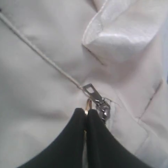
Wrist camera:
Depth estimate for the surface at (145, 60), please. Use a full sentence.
Along the camera's viewing axis, the surface at (145, 60) is 18.5 centimeters out.

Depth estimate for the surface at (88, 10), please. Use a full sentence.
Along the camera's viewing axis, the surface at (88, 10) is 14.2 centimeters out.

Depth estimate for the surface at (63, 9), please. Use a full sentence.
Along the camera's viewing axis, the surface at (63, 9) is 12.8 centimeters out.

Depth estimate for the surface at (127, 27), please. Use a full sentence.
Along the camera's viewing axis, the surface at (127, 27) is 14.5 centimeters out.

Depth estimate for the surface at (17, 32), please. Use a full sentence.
Along the camera's viewing axis, the surface at (17, 32) is 11.0 centimeters out.

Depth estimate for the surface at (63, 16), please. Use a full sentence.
Along the camera's viewing axis, the surface at (63, 16) is 12.9 centimeters out.

